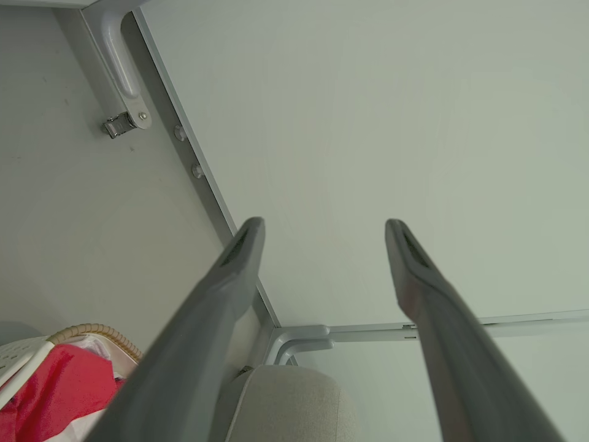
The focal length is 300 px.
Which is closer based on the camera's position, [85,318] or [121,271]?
[85,318]

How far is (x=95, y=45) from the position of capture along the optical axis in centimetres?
45.5

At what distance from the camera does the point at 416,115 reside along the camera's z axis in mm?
526

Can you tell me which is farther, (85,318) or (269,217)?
(269,217)

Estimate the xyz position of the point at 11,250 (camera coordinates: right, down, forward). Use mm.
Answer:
(-357, 38, 388)

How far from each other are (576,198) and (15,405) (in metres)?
0.85

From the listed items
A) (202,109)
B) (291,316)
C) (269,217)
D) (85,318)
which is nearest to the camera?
(85,318)

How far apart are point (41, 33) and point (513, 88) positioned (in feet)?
2.44

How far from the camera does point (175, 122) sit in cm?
70.5

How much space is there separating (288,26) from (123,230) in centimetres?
45.5

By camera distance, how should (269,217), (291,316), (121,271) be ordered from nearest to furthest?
1. (121,271)
2. (269,217)
3. (291,316)

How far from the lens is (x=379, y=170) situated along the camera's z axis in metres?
0.60

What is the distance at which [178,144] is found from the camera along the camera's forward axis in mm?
704

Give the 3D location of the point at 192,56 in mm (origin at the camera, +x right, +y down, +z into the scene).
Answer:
(-190, -309, 561)

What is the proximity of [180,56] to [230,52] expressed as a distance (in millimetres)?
104

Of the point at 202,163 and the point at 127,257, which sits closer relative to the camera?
the point at 127,257

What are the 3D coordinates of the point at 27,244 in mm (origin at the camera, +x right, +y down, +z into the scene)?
(-352, 30, 406)

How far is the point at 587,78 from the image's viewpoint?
41.5cm

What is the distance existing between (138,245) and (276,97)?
0.38 m

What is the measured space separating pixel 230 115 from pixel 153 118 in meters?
0.17

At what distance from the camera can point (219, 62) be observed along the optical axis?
0.56 metres

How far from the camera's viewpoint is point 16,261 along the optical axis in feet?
1.29

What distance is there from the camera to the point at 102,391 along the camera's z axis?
1.147 feet
